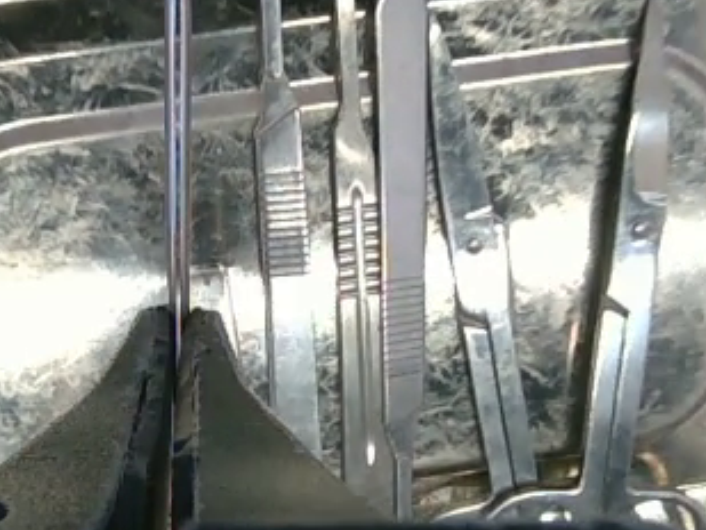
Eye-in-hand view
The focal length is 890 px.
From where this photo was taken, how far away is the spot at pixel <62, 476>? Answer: 8.0 cm
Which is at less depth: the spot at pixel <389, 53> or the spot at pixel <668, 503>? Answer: the spot at pixel <389, 53>
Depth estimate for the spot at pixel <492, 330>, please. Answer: 19.9 cm
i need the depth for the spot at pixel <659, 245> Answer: 19.9 cm
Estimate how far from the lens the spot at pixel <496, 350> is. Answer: 20.1 cm
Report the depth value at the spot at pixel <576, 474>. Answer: 21.4 cm
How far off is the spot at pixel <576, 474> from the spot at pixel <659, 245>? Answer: 5.5 cm
